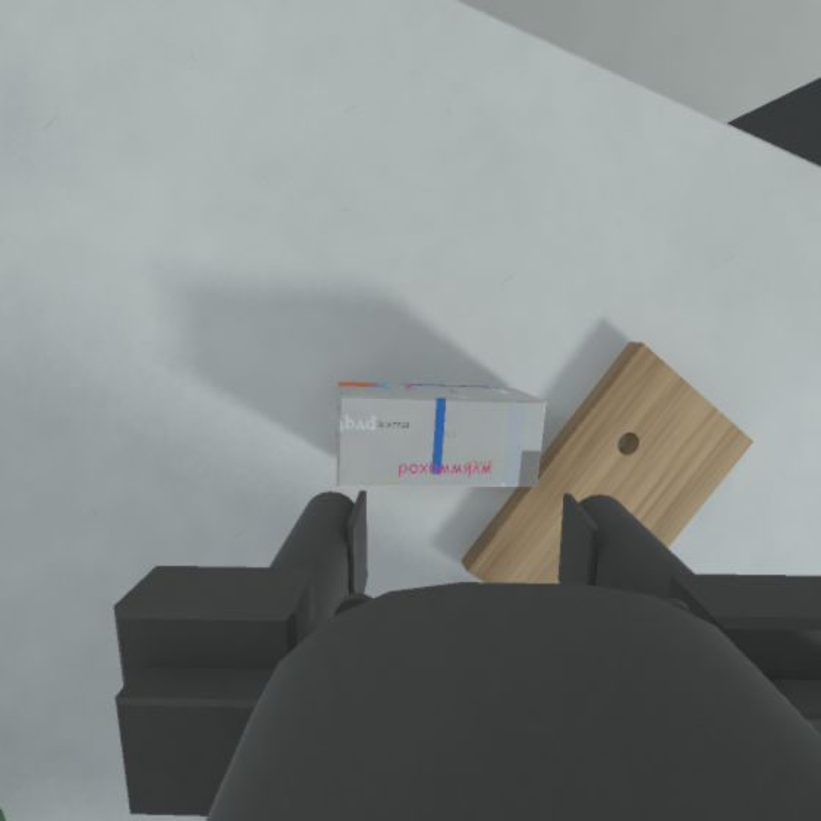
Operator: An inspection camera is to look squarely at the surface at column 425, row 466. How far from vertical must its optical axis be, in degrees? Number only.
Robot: 0
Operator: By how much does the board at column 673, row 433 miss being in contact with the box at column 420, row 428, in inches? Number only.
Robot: 0.5
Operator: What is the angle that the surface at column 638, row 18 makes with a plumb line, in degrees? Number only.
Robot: 0
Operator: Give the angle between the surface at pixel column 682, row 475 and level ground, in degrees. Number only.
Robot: 0
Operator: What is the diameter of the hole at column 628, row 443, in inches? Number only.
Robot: 0.4
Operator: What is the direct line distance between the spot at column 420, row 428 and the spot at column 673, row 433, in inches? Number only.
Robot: 4.7
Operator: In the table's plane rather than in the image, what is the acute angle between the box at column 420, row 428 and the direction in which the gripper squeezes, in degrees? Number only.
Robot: 3
